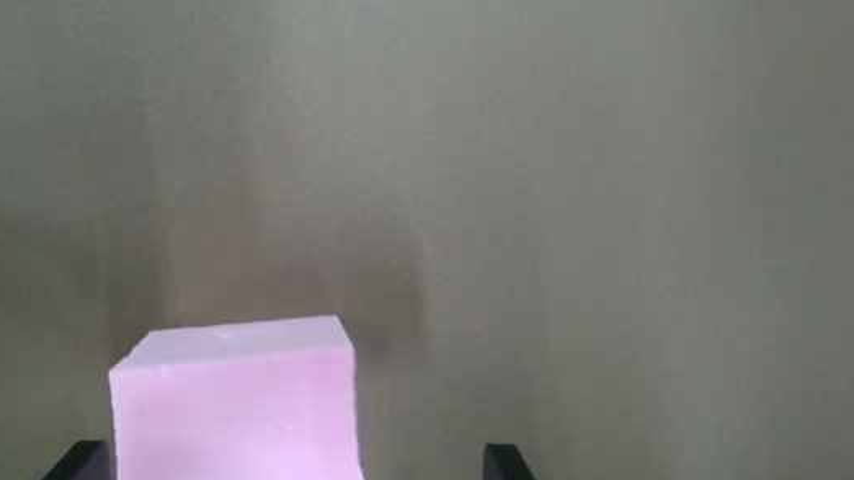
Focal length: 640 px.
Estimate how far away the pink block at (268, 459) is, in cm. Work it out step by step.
Physical size: about 5.8 cm
Edge pixels: (117, 474), (358, 451)
Apparent size = sqrt((358 - 117)^2 + (474 - 451)^2) = 242 px
Depth = focal length * physical size / apparent size = 640 * 5.8 / 242 = 15.3 cm
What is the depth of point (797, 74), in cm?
22.4
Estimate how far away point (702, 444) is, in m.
0.225
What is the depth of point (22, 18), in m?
0.205
